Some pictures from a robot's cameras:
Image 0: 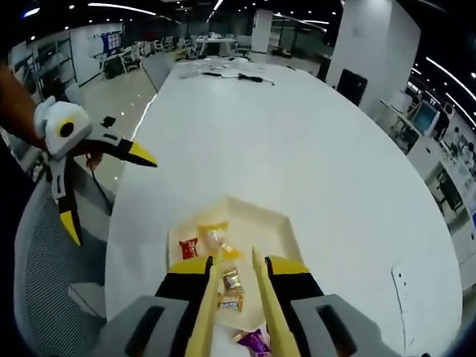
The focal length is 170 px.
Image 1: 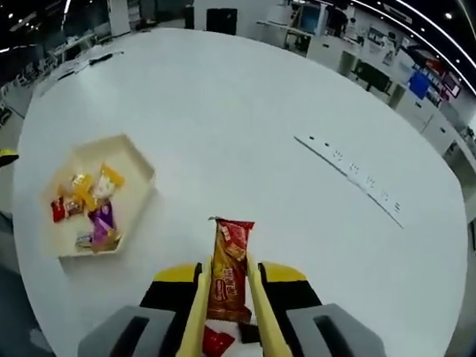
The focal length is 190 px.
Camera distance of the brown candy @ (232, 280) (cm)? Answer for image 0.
Seen from the camera, the brown candy @ (232, 280) lies at a depth of 22.5 centimetres.
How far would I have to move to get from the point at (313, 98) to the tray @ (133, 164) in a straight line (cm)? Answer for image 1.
distance from the point at (313, 98) to the tray @ (133, 164) is roughly 46.9 centimetres
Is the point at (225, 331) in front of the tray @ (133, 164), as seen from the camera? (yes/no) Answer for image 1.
yes
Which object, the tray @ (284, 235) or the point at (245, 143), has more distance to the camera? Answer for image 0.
Given the tray @ (284, 235) and the point at (245, 143), the farther one from the lens is the point at (245, 143).
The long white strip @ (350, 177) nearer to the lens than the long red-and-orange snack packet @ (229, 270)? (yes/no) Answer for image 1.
no
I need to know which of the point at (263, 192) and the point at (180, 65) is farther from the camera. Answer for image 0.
Between the point at (180, 65) and the point at (263, 192), the one that lies farther from the camera is the point at (180, 65).
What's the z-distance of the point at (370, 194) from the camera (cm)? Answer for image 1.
The point at (370, 194) lies at roughly 28.3 centimetres from the camera.
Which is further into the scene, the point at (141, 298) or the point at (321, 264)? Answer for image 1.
Checking the point at (141, 298) against the point at (321, 264), the farther from the camera turns out to be the point at (321, 264).
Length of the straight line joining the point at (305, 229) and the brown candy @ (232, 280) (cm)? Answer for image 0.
Measured in 3D, the distance from the point at (305, 229) to the brown candy @ (232, 280) is 16.8 centimetres.
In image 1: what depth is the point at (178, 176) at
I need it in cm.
The distance between the lens and the point at (178, 176) is 26.9 centimetres.
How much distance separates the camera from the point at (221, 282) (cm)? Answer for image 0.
In camera coordinates, the point at (221, 282) has a depth of 22.6 centimetres.
